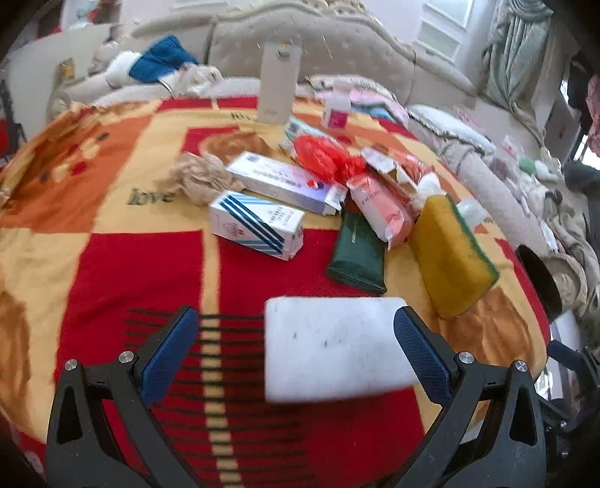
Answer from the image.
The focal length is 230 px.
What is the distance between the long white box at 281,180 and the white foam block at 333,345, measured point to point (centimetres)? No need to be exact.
I get 17 centimetres.
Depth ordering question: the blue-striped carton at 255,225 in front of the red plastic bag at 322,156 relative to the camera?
Yes.
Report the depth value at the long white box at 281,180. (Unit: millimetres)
The long white box at 281,180 sits about 223 millimetres away.
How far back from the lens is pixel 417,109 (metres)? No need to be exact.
It's roughly 1.36 metres from the lens.
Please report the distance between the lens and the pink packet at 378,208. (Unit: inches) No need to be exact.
I'd estimate 8 inches.
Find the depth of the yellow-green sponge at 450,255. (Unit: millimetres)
Roughly 150 millimetres.
